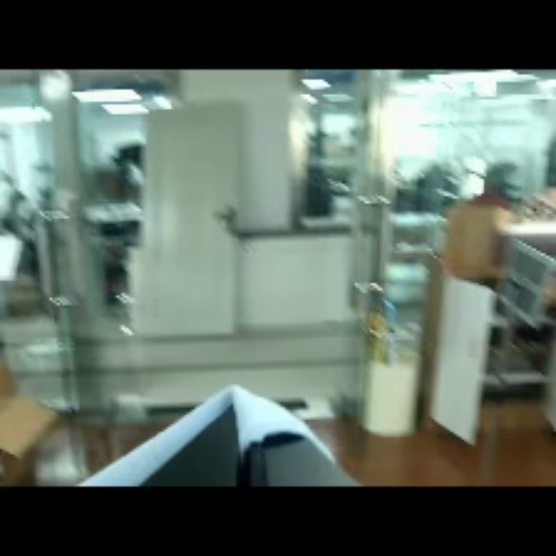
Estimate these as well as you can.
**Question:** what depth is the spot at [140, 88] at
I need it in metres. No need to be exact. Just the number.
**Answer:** 2.9

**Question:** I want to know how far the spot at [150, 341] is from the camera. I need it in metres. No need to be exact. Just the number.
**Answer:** 3.4

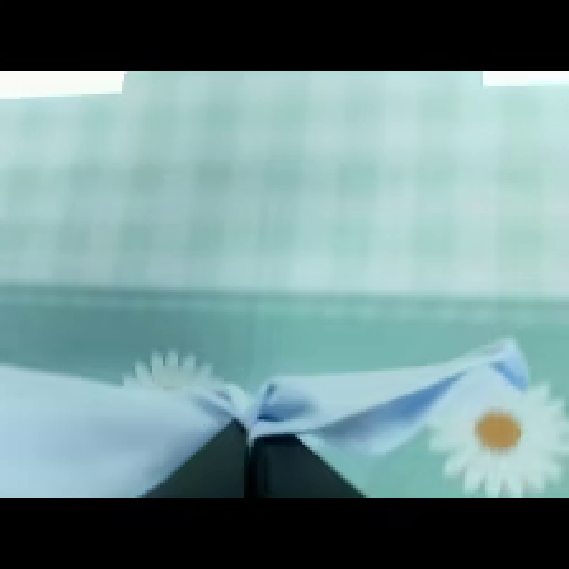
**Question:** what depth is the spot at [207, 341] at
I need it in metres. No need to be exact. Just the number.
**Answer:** 0.6

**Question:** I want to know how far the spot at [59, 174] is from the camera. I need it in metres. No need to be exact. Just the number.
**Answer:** 0.7

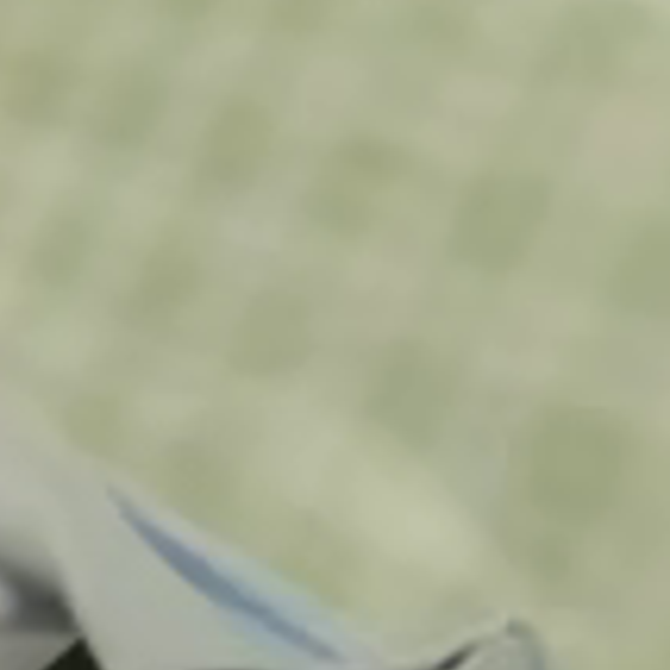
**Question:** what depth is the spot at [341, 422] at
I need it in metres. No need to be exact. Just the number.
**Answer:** 0.6

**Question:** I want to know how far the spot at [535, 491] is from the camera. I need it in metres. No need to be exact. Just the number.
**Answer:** 0.5

